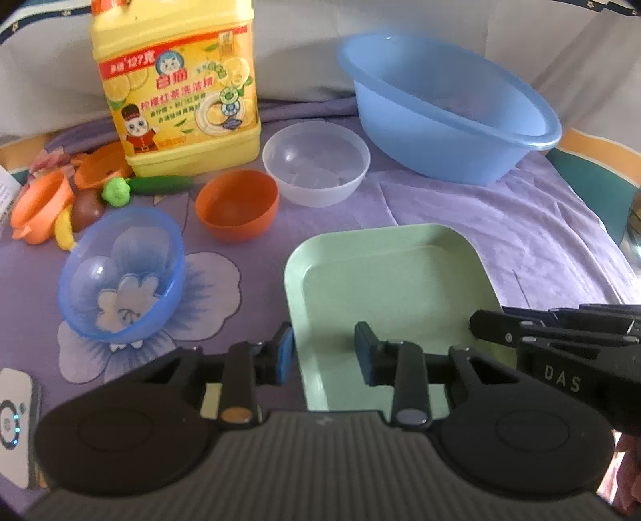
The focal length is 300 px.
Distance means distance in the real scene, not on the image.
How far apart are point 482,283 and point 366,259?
83 mm

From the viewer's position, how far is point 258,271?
0.22 metres

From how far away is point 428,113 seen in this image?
0.663 ft

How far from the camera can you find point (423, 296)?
187 mm

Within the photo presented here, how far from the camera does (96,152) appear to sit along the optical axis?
289 mm

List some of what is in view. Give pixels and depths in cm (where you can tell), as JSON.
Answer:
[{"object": "pale green square plate", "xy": [384, 280], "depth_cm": 19.1}, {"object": "small blue bowl", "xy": [119, 277], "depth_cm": 20.7}, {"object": "large blue basin", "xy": [444, 108]}, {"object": "yellow detergent jug", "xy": [176, 84], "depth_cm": 20.1}, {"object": "orange bowl", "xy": [236, 204], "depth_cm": 24.0}, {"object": "clear bowl", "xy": [317, 163]}]

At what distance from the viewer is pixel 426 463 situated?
4.5cm

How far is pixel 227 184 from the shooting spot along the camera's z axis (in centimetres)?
23.5

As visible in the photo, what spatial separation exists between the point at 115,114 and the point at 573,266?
0.48 m

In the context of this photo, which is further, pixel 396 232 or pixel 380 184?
pixel 380 184

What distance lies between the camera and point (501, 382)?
0.238 ft

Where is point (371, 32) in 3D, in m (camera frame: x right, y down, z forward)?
(0.068, -0.317, 0.328)

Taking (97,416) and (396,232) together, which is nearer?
(97,416)

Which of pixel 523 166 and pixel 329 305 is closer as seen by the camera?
pixel 329 305

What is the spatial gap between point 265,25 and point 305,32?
5.4 cm

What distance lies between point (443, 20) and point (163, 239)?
17.91 inches

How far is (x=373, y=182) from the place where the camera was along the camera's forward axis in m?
0.28

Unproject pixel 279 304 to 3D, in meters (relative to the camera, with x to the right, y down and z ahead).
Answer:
(-0.030, 0.032, 0.203)
